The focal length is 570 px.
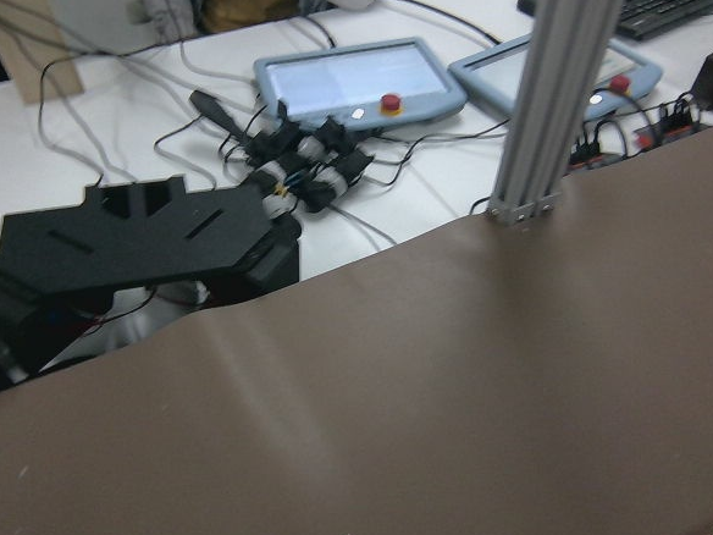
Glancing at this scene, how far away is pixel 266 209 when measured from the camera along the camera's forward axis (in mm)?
467

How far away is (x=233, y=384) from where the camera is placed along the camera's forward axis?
42.2 centimetres

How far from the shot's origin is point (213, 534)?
367mm

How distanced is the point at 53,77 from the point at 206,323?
0.566m

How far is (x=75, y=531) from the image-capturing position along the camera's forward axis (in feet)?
1.174

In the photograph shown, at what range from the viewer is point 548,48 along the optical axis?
402 millimetres

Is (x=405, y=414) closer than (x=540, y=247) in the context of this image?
Yes

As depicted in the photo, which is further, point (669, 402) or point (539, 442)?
point (669, 402)

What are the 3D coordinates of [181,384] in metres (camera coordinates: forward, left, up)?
(0.418, 0.129, -0.086)

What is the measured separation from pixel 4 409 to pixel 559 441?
1.309 feet

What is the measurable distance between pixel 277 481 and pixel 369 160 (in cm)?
34.5

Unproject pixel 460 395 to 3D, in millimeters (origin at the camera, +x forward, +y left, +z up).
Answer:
(435, -79, -97)

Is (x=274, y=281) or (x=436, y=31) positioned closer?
(x=274, y=281)

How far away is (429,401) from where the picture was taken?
42.9 centimetres

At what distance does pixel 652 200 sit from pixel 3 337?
0.576 metres

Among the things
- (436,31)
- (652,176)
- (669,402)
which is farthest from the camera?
(436,31)

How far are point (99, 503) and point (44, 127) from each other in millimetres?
582

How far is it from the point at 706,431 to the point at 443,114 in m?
0.471

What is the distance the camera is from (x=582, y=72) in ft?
1.367

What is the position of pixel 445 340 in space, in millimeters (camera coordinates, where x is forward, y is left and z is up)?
(458, -71, -58)

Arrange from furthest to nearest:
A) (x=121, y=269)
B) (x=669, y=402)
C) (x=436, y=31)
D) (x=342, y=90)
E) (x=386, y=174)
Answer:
(x=436, y=31) → (x=342, y=90) → (x=386, y=174) → (x=669, y=402) → (x=121, y=269)

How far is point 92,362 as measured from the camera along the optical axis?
0.421 metres

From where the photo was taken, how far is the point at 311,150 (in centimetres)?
60.5
